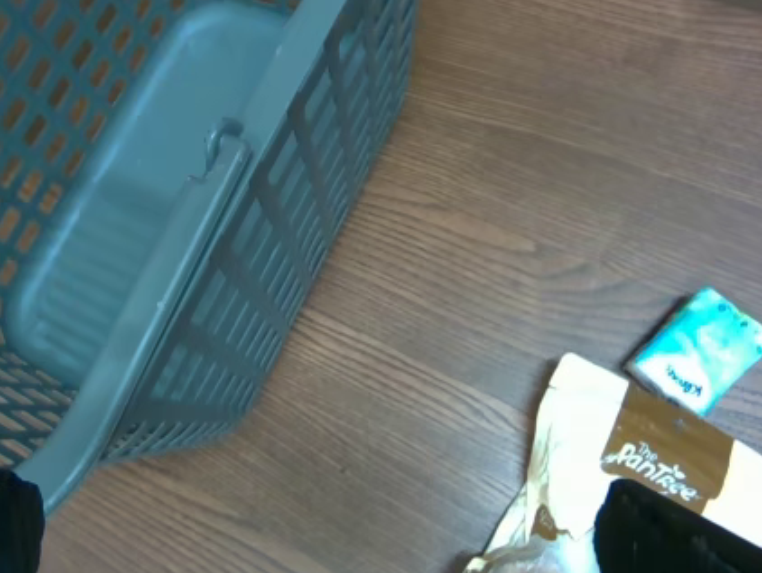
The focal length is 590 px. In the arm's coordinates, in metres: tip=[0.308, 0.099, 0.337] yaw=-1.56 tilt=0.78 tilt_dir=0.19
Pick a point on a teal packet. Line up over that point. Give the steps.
Teal packet: pixel (710, 342)
Going straight down, the gripper lands at: (390, 490)
Error right in the picture ≈ 0.210 m
Error up in the picture ≈ 0.093 m
Picture right, in the arm's axes = (cos(yaw), sin(yaw)) = (cos(-1.56), sin(-1.56)) = (0.011, -1.000)
Picture up, in the arm's axes = (-sin(yaw), cos(yaw)) = (1.000, 0.011)
Move = error right × picture right + error up × picture up = 0.210 × (0.011, -1.000) + 0.093 × (1.000, 0.011) = (0.095, -0.209) m
Goal = tip + move = (0.308, 0.099) + (0.095, -0.209) = (0.403, -0.110) m
Length of the move = √(0.095² + (-0.209)²) = 0.230 m
Lined up to begin with (within 0.02 m)? 0.230 ≥ 0.02, so no
